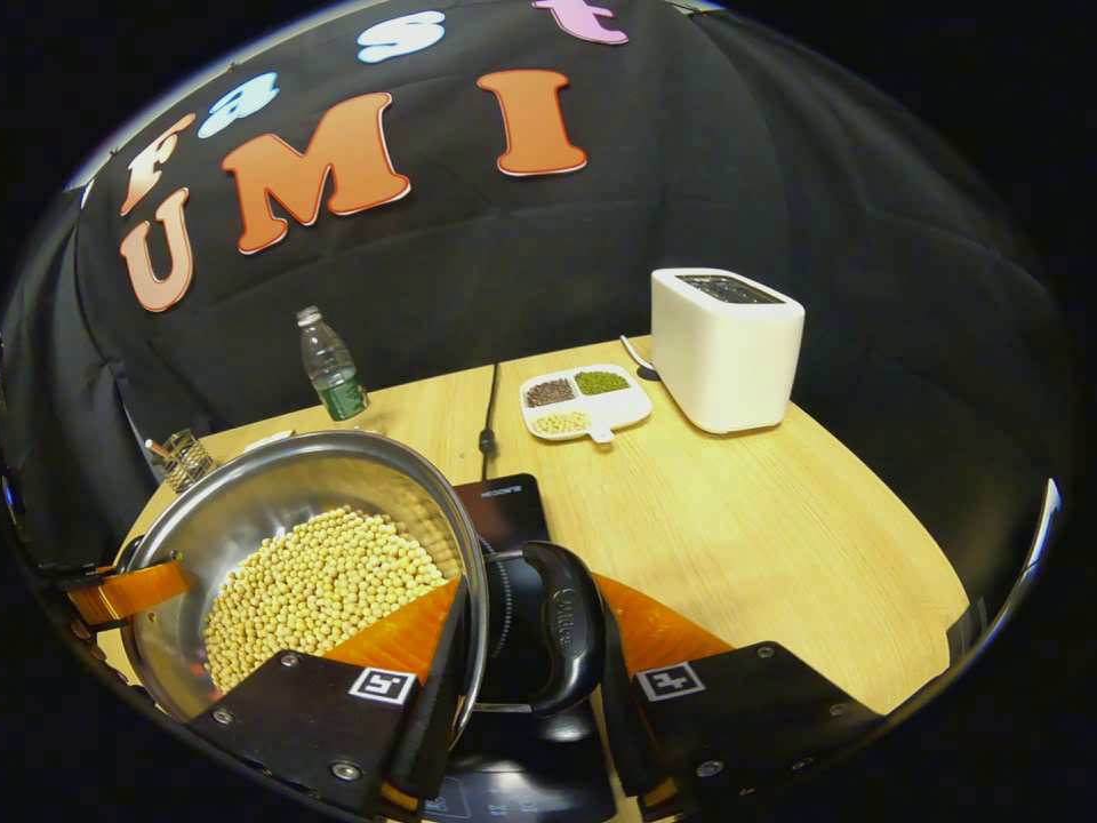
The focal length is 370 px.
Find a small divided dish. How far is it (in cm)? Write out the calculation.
Location: (617, 407)
Edge pixels: (523, 417), (645, 395)
Apparent span = sqrt((645 - 523)^2 + (417 - 395)^2) = 124 px
Real span ≈ 15.6 cm
Distance = focal length * real span / apparent span = 370 * 15.6 / 124 = 46.5 cm
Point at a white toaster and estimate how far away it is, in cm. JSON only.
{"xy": [725, 321], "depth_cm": 27.3}
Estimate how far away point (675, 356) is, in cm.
39.7
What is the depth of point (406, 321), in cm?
65.1
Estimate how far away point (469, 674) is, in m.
0.083
